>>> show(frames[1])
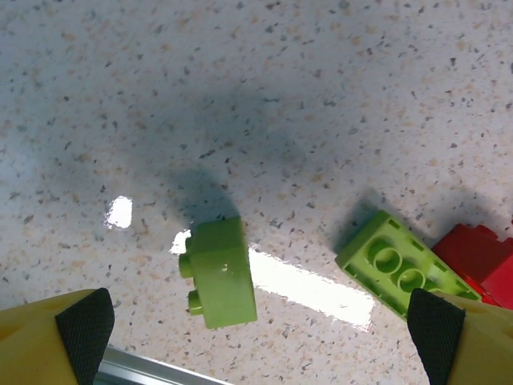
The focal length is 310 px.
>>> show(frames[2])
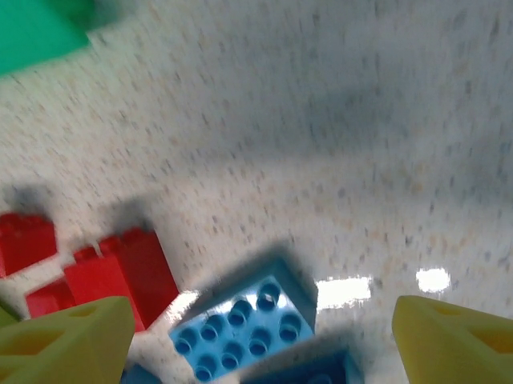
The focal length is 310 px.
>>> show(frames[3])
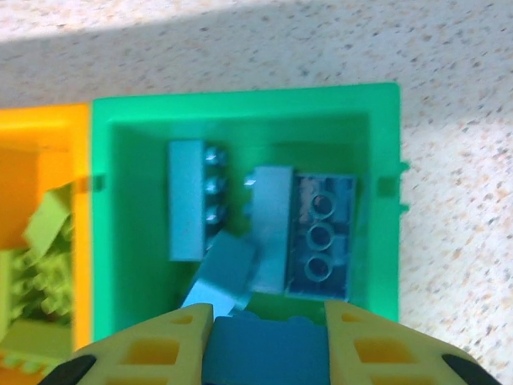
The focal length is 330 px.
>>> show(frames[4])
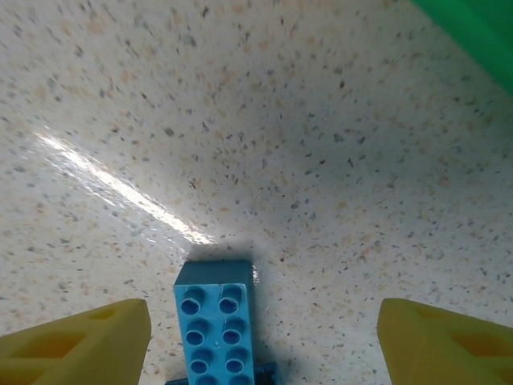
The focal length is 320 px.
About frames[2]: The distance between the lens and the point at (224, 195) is 149 mm.
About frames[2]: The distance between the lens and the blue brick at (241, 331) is 140 mm.
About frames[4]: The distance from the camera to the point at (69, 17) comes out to 123 mm.
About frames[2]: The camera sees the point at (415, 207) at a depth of 130 mm.
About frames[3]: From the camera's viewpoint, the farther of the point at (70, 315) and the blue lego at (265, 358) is the point at (70, 315).
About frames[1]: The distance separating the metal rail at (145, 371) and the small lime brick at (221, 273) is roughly 84 mm.
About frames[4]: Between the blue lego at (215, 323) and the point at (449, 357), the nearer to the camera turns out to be the point at (449, 357).
